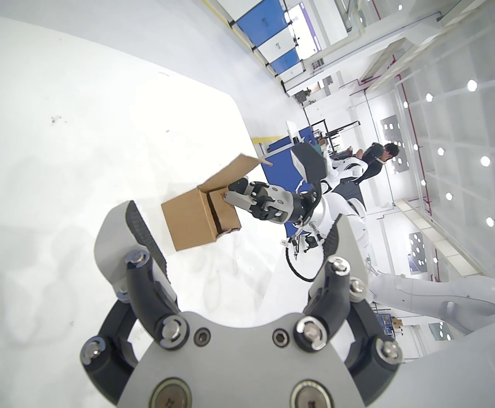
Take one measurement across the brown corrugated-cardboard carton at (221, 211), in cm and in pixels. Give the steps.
Actual size ≈ 8.9 cm
Endpoints: (203, 182), (233, 230)
Size in pixels = sqrt((233 - 203)^2 + (230 - 182)^2) = 57 px
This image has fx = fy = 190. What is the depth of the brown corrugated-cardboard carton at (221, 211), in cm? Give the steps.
Depth = focal length * actual size / size in pixels = 190 * 8.9 / 57 = 29.7 cm
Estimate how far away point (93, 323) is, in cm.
18.0
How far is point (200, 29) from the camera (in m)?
2.15
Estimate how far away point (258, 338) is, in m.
0.06
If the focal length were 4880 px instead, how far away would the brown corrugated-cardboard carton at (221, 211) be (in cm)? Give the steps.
Depth = focal length * actual size / size in pixels = 4880 * 8.9 / 57 = 762.0 cm
